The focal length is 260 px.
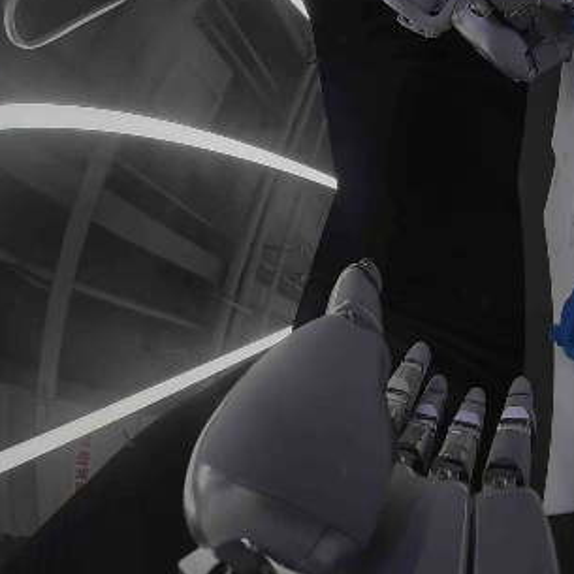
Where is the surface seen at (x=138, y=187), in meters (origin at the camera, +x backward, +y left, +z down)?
(-1.903, 1.251, -0.659)

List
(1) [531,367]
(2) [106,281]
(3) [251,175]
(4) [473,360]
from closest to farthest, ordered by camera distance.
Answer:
1. (1) [531,367]
2. (4) [473,360]
3. (2) [106,281]
4. (3) [251,175]

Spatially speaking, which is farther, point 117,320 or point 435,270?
point 117,320

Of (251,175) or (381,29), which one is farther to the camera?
(251,175)

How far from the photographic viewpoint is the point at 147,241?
6.740 ft

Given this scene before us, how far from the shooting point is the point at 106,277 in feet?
6.053

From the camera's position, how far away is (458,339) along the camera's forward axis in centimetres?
100.4

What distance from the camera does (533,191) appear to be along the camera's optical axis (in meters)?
0.322

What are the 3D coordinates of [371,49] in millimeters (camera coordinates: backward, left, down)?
(-1059, -392, -1002)

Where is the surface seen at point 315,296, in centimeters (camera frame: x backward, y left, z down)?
(-170.1, -18.9, 4.9)

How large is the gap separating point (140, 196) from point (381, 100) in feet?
6.218

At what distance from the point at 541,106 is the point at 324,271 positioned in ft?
4.929

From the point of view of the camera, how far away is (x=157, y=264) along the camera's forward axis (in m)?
2.171

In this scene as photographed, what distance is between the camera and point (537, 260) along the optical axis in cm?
28.4

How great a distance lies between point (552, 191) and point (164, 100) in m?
2.586

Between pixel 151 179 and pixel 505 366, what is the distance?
2.603 metres

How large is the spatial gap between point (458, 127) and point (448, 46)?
1.097 feet

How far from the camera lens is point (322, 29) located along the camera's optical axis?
1164 mm

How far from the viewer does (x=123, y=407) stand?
4.424 ft

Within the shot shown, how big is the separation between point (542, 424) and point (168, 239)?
2494mm

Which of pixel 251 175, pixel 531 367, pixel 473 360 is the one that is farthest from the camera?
pixel 251 175

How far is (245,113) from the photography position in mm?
2518

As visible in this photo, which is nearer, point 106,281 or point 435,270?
point 435,270
